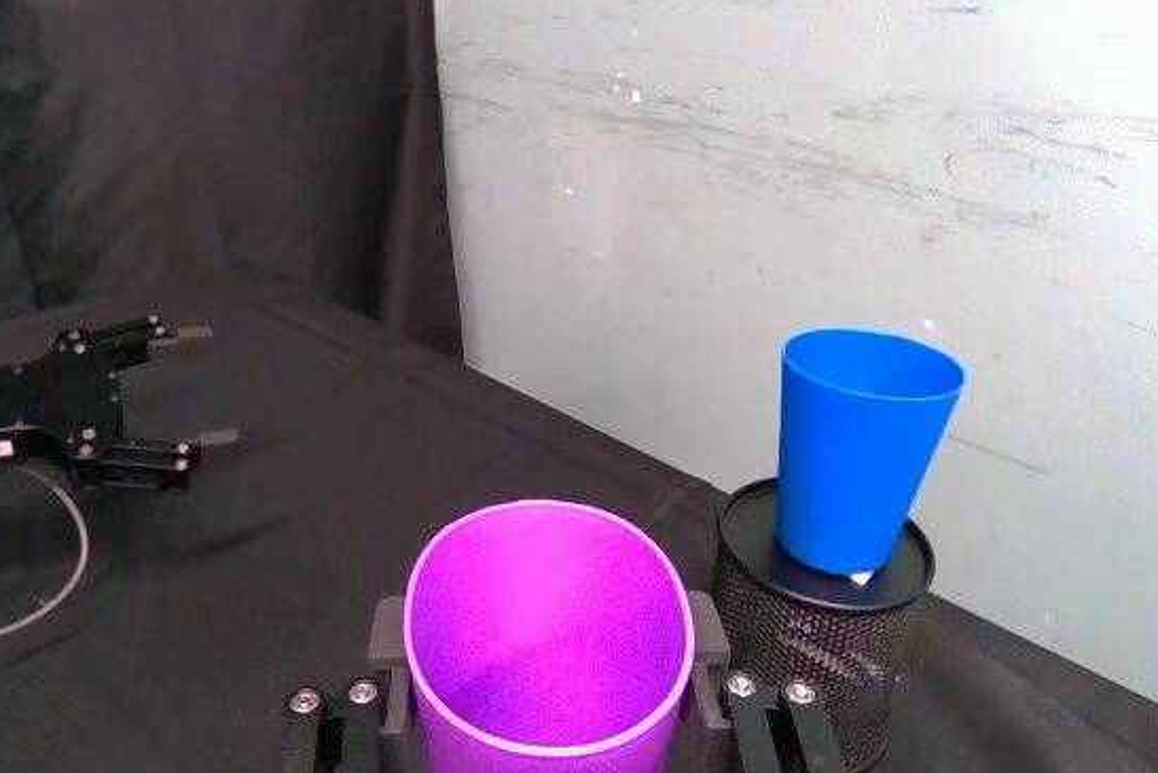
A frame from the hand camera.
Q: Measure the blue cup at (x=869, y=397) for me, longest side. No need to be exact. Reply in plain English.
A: Around 0.10 metres long.
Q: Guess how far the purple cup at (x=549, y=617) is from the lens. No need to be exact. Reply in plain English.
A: Approximately 0.17 metres.
